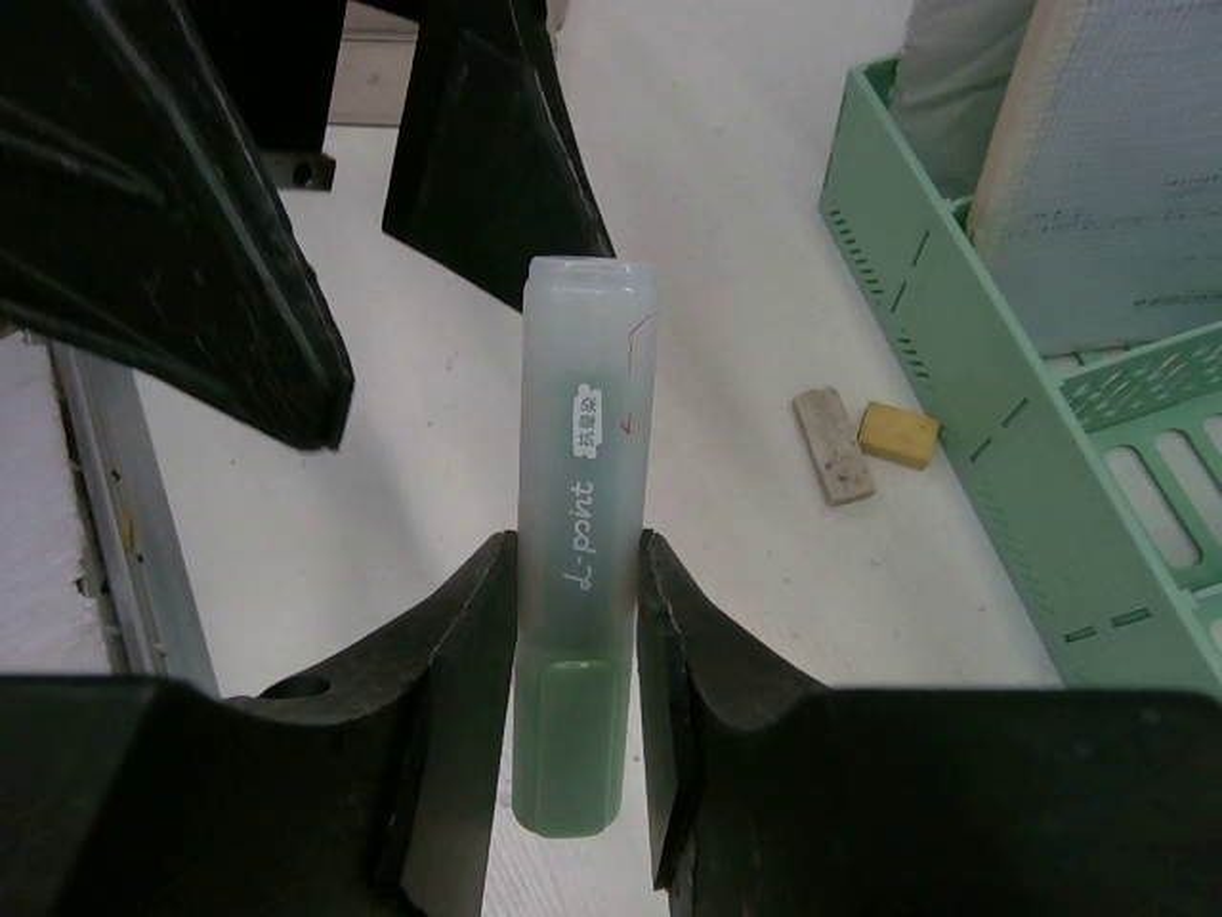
Question: how far is it the green highlighter @ (592, 306) to the green plastic file rack @ (1121, 619)
Give it in mm.
Answer: 233 millimeters

Question: Along its longest axis, how long is the green highlighter @ (592, 306), in mm?
Answer: 110 millimeters

Question: Determine the physical width of the yellow block @ (892, 434). Give it in mm.
Answer: 32 millimeters

Question: Checking: how far is the yellow block @ (892, 434) from the small grey rectangular eraser @ (837, 457), in mm?
Answer: 27 millimeters

